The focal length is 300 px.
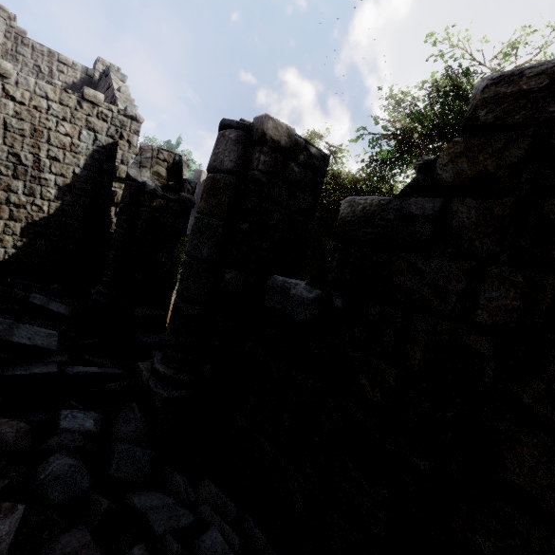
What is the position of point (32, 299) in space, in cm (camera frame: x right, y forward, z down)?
(-574, 703, 50)

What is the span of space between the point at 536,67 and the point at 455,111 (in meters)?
1.65

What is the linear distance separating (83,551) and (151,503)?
25.4 inches

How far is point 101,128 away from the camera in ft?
36.7

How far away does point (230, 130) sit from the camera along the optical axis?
409cm

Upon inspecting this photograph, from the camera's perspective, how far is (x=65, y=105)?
10410 mm

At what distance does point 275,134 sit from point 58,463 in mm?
4441

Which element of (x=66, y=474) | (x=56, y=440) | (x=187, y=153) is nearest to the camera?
(x=66, y=474)

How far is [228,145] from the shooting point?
4.08m

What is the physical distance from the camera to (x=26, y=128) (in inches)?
390

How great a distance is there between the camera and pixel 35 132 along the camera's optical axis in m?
10.1

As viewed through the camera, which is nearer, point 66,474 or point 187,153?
point 66,474

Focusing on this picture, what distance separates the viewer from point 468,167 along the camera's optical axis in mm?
2295

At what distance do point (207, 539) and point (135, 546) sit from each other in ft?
2.05

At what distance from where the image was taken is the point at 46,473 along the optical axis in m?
2.95

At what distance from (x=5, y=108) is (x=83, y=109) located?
2.20m

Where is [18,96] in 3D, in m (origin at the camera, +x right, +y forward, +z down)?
(-8.36, 9.63, -5.86)

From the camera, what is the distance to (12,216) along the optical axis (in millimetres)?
10178

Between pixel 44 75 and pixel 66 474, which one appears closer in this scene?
pixel 66 474

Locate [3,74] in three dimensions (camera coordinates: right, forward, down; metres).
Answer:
(-8.52, 9.26, -6.32)

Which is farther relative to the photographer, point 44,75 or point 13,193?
point 44,75

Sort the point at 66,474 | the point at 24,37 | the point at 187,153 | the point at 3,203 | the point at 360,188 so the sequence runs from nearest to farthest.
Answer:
the point at 66,474 < the point at 360,188 < the point at 3,203 < the point at 24,37 < the point at 187,153

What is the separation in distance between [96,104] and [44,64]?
10198 mm
